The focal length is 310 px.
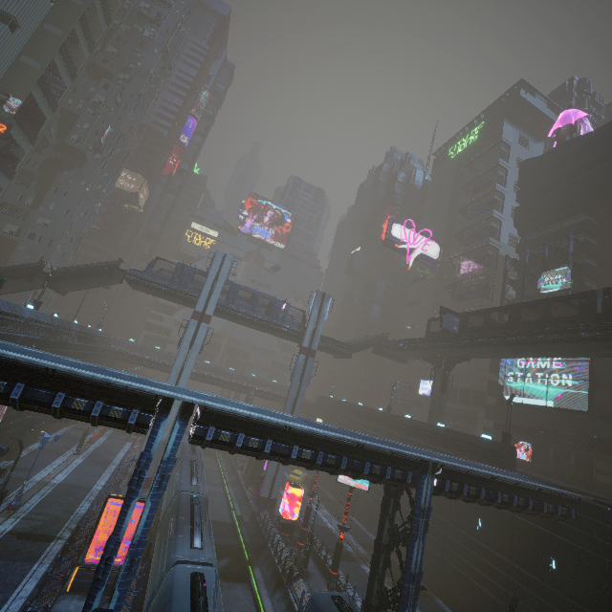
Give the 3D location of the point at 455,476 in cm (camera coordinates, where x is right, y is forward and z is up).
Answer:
(838, 1712, -955)

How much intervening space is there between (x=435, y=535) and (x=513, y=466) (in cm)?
989

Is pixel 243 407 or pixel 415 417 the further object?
pixel 415 417

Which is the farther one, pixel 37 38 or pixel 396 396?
pixel 396 396

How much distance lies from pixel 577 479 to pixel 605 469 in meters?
2.69

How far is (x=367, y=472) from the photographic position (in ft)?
50.6

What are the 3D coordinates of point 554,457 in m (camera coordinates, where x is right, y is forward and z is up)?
(25.63, 31.61, -15.66)

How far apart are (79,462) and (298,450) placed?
32.8 m

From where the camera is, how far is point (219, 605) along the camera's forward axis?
2044 cm

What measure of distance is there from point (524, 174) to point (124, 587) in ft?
206

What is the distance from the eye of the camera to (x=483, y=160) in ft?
216

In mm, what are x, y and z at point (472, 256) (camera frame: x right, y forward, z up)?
(32139, 58938, 9485)

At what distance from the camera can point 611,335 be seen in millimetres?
22641

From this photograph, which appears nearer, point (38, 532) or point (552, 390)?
point (38, 532)

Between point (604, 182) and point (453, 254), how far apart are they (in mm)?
27565

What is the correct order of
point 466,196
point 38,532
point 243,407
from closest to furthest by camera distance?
point 243,407 → point 38,532 → point 466,196

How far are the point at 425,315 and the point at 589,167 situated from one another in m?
34.2

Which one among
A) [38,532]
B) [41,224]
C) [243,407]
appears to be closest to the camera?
[243,407]

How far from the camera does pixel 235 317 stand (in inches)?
1545

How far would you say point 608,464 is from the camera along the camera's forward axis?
2931cm

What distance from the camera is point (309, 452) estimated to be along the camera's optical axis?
14.7m

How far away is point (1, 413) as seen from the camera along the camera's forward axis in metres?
25.6

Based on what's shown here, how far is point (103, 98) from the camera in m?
55.1
